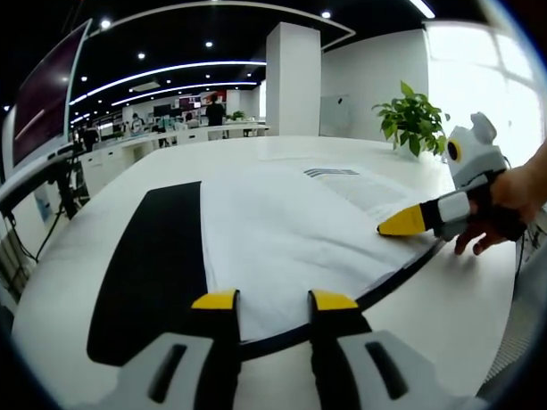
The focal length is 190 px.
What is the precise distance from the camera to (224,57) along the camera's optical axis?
3.707 meters

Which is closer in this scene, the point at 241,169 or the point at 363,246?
the point at 363,246

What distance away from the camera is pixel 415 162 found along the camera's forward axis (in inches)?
24.35

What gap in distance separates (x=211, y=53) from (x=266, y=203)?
5236mm

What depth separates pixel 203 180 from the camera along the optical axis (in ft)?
1.143

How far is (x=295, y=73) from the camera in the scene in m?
2.357

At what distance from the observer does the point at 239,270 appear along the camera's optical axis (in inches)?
5.58

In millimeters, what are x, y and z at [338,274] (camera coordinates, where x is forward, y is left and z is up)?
(133, -51, -54)

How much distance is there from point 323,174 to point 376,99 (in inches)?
115.99

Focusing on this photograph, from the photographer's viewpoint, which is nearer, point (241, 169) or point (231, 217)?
point (231, 217)

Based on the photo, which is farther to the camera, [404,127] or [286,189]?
[404,127]

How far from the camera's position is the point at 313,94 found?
260.6 centimetres

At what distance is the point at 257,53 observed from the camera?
379.4cm

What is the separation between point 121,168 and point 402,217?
2.601 m

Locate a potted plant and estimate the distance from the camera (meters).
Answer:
(415,118), 0.584 meters

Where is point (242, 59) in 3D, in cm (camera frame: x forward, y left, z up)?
(388.6, 84.3, 393.0)

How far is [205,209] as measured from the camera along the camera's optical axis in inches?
9.28

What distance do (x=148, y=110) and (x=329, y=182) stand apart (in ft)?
24.598
